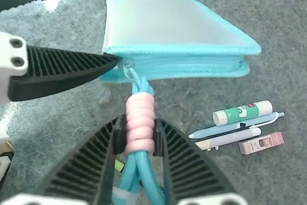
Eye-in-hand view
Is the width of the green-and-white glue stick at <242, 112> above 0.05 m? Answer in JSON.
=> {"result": false}
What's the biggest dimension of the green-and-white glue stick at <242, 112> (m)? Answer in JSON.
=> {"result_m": 0.086}
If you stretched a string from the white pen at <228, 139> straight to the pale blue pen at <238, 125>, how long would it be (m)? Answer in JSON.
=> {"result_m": 0.024}
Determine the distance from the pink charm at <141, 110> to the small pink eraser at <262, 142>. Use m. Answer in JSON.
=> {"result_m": 0.259}
